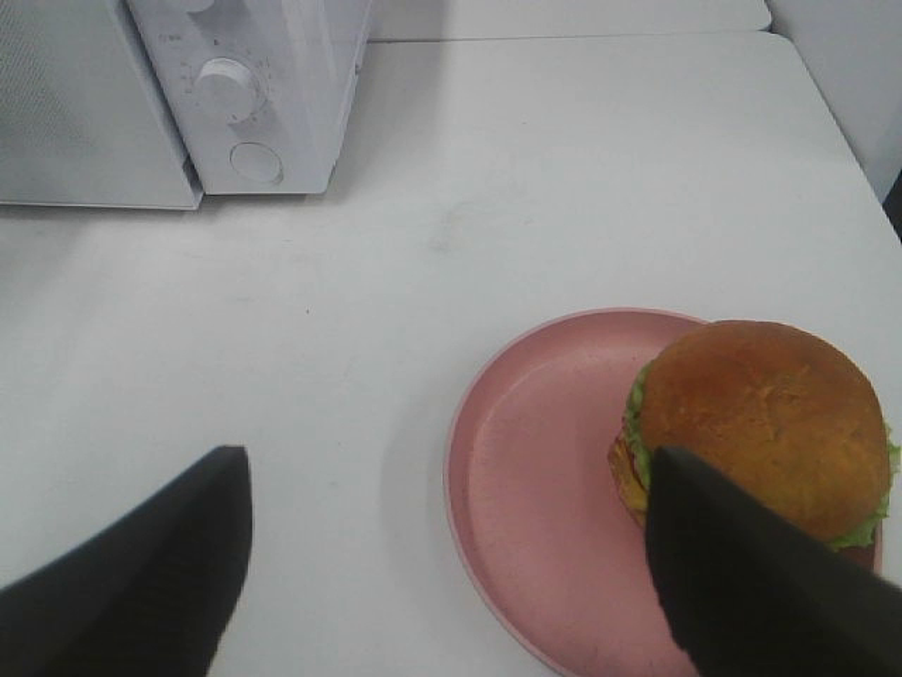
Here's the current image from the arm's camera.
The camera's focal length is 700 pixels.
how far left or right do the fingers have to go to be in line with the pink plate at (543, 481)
5.4 cm to the right
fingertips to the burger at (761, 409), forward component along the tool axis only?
~14.5 cm
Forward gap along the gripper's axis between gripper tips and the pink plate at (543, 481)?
~21.5 cm
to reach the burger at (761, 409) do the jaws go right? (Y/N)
Y
